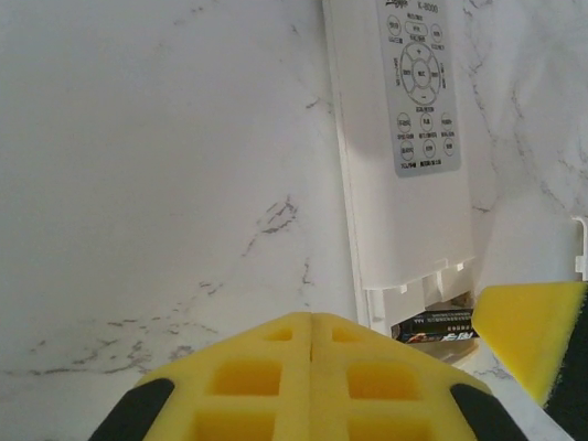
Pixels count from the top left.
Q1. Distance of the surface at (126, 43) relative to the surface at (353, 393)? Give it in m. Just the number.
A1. 0.09

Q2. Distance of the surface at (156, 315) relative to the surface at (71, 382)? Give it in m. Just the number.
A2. 0.02

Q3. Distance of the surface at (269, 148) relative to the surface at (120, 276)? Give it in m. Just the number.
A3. 0.05

